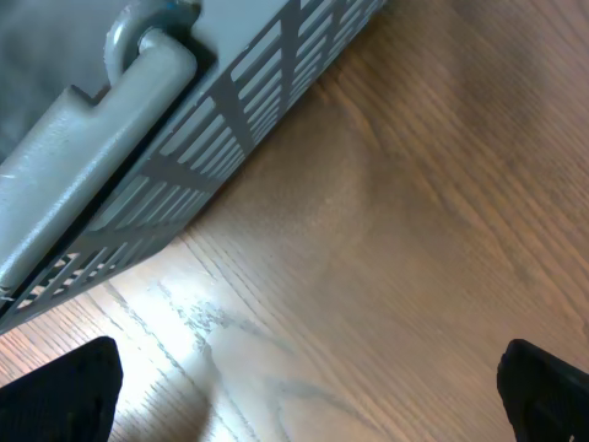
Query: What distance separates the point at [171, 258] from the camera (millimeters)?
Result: About 348 mm from the camera.
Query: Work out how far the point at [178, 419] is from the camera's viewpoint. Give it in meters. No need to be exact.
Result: Around 0.35 m.
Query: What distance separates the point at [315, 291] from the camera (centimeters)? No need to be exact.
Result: 35 cm from the camera.
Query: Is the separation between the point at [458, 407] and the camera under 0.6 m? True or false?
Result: True.
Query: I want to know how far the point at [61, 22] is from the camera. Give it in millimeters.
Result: It's about 337 mm away.
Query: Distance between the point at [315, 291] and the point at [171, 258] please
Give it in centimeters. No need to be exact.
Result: They're about 13 cm apart.
